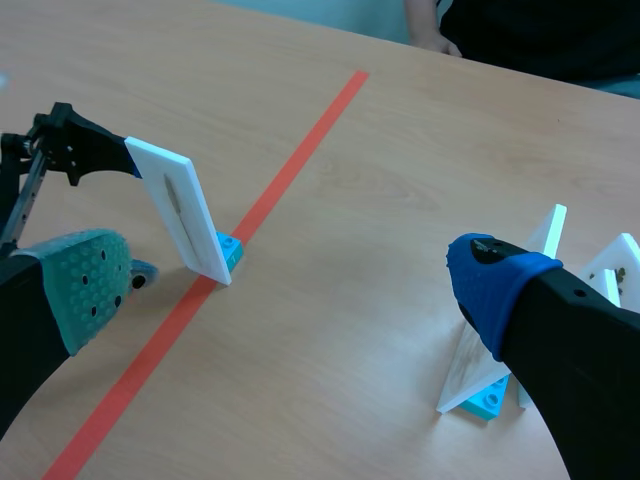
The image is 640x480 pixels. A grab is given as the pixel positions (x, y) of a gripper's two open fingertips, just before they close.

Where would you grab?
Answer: [[128, 172], [210, 200]]

